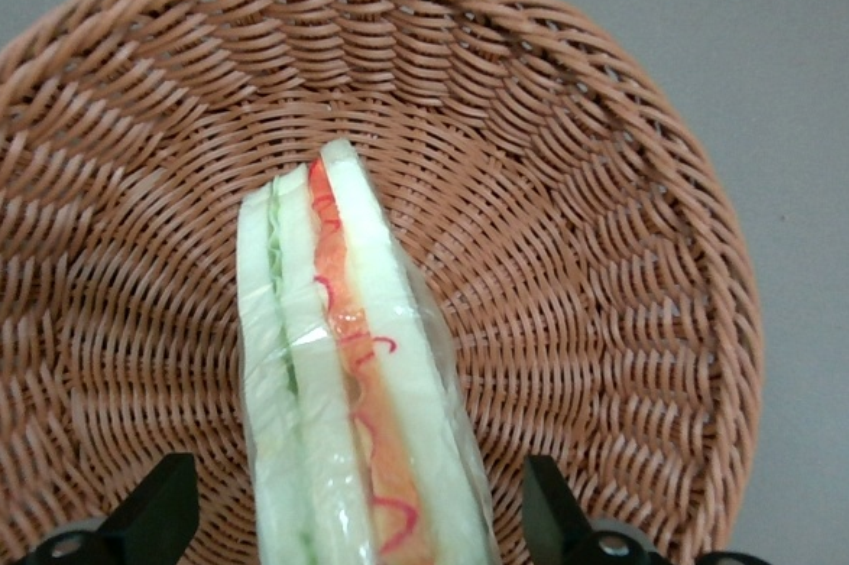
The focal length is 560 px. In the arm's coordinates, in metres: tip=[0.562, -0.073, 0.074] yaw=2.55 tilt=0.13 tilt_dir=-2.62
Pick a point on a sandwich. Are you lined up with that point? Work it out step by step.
Sandwich: pixel (352, 422)
Where the gripper would land: (364, 466)
Offset right in the image ≈ -0.002 m
Offset up in the image ≈ 0.024 m
Image right, in the arm's axes = (cos(yaw), sin(yaw)) = (cos(2.55), sin(2.55)) = (-0.830, 0.558)
Image up, in the arm's axes = (-sin(yaw), cos(yaw)) = (-0.558, -0.830)
Move = offset right * image right + offset up * image up = -0.002 * (-0.830, 0.558) + 0.024 * (-0.558, -0.830) = (-0.012, -0.021) m
Target = tip + move = (0.562, -0.073) + (-0.012, -0.021) = (0.550, -0.094) m
Distance to move = sqrt((-0.012)^2 + (-0.021)^2) = 0.024 m
Lined up (within 0.02 m)? 0.024 >= 0.02, so no
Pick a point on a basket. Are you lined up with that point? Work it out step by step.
Basket: pixel (618, 221)
Where the gripper would land: (364, 466)
Offset right in the image ≈ 0.094 m
Offset up in the image ≈ 0.073 m
Image right, in the arm's axes = (cos(yaw), sin(yaw)) = (cos(2.55), sin(2.55)) = (-0.830, 0.558)
Image up, in the arm's axes = (-sin(yaw), cos(yaw)) = (-0.558, -0.830)
Move = offset right * image right + offset up * image up = 0.094 * (-0.830, 0.558) + 0.073 * (-0.558, -0.830) = (-0.119, -0.008) m
Target = tip + move = (0.562, -0.073) + (-0.119, -0.008) = (0.443, -0.081) m
Distance to move = sqrt((-0.119)^2 + (-0.008)^2) = 0.119 m
Lined up (within 0.02 m)? 0.119 >= 0.02, so no
